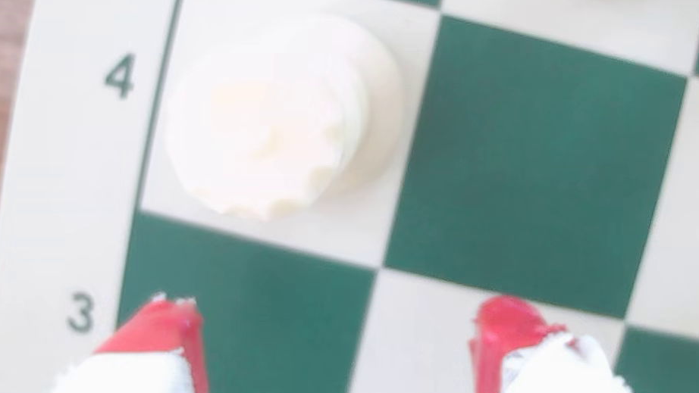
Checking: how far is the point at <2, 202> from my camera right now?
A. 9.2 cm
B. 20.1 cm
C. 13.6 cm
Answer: C.
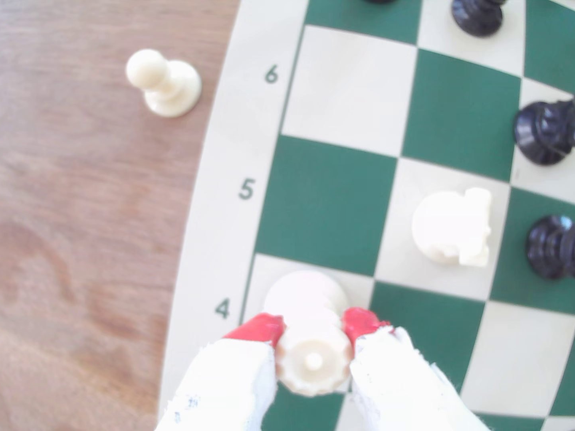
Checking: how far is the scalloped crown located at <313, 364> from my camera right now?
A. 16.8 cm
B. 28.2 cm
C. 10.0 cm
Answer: C.
